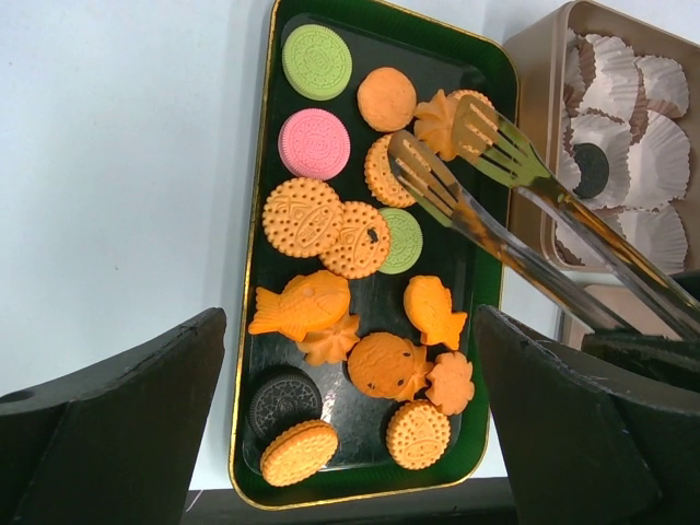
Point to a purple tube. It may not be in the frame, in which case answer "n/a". n/a
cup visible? yep
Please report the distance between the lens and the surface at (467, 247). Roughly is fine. about 0.32 m
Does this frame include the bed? nope
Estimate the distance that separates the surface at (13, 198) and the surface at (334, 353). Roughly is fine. about 0.19 m
